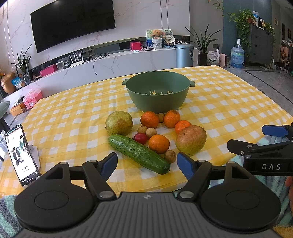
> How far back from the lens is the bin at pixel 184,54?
It's roughly 1580 mm from the lens.
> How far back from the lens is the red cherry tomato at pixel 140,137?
It's roughly 309 mm from the lens.
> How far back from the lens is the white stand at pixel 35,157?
It's roughly 285 mm from the lens.
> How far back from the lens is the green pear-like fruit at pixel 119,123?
It's roughly 311 mm from the lens.
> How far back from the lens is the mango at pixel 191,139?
It's roughly 248 mm from the lens.
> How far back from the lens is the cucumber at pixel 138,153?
It's roughly 259 mm from the lens.
